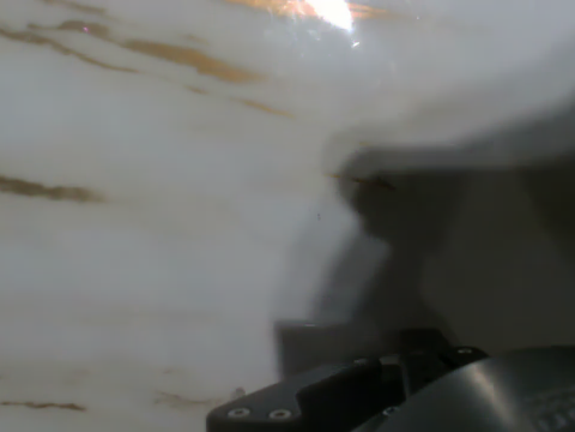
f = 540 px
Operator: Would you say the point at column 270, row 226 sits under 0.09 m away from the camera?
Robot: no
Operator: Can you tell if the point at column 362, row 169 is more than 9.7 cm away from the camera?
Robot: yes
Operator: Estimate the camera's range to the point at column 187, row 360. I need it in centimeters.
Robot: 22.8 cm
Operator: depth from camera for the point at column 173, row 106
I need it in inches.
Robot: 8.0 in
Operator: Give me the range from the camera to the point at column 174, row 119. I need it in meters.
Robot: 0.205 m
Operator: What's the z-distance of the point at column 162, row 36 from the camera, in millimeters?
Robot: 198 mm
